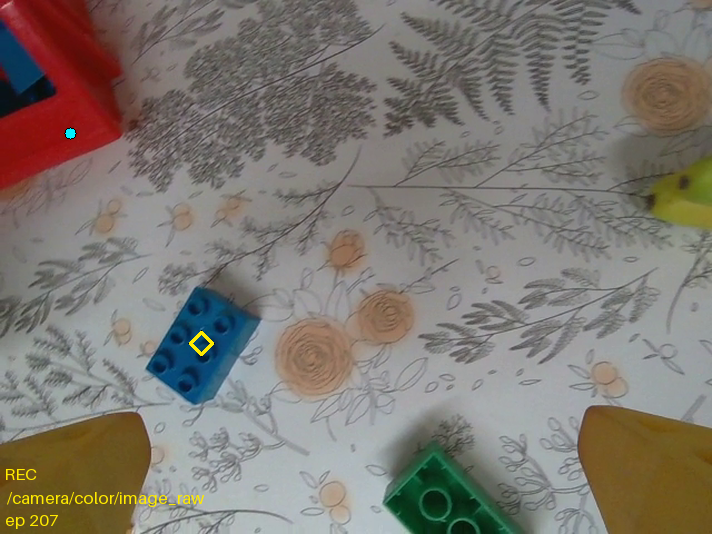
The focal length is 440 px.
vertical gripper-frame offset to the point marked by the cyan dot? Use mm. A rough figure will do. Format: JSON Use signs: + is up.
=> {"up_mm": 42}
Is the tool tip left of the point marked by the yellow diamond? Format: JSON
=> {"answer": false}
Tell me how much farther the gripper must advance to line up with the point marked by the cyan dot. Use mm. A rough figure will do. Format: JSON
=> {"answer_mm": 154}
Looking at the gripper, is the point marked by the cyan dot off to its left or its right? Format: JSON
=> {"answer": "left"}
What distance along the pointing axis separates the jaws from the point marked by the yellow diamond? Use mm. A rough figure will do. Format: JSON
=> {"answer_mm": 99}
